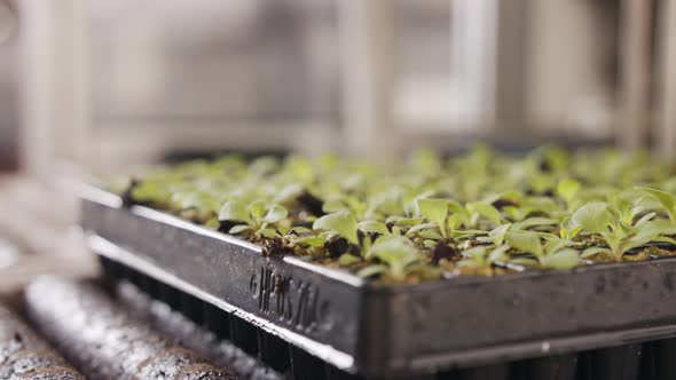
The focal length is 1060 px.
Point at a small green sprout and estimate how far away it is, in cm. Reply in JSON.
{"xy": [339, 224], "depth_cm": 41.5}
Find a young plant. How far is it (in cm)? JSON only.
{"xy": [252, 219], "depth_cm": 48.0}
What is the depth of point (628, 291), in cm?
40.0
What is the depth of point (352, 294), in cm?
36.8
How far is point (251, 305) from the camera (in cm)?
43.1
